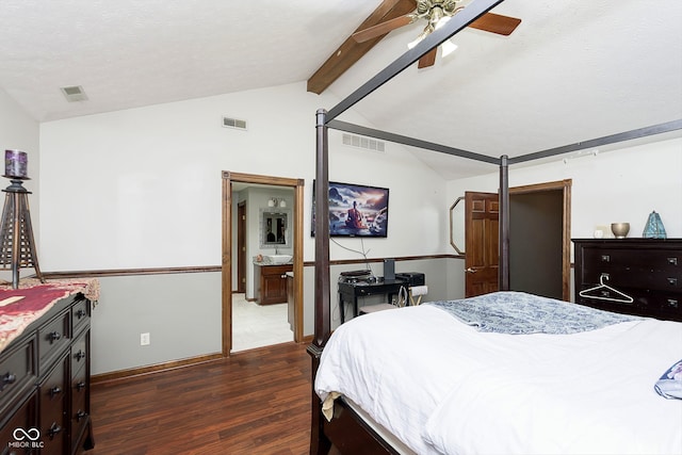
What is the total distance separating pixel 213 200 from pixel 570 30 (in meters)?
3.43

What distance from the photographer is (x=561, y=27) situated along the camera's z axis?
234cm

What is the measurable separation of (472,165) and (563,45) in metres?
2.29

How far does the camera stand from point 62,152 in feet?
9.16

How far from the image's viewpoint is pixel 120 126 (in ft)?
9.86

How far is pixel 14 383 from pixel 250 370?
90.7 inches

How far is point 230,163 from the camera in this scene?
138 inches

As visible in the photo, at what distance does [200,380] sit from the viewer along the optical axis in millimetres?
2953

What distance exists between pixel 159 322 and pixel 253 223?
336 cm

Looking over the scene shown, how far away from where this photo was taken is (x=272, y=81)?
3553mm

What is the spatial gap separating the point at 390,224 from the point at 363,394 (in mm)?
3521

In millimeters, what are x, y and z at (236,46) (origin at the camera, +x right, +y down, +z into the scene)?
(-804, -1388, 2445)

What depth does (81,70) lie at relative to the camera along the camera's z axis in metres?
2.13

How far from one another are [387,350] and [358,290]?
105 inches

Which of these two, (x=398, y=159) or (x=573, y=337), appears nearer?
(x=573, y=337)

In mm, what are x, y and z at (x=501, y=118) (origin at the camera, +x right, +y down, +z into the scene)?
(1778, -1205, 3537)

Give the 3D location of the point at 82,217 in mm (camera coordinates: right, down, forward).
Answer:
(-2322, -86, 2867)

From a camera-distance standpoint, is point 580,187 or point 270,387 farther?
point 580,187

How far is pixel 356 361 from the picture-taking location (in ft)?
4.62

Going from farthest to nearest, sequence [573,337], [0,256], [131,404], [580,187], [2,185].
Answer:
[580,187] → [131,404] → [2,185] → [0,256] → [573,337]

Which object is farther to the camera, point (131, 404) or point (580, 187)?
point (580, 187)

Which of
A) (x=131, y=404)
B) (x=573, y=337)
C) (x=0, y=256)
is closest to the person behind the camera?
(x=573, y=337)

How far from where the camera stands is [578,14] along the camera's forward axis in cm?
221
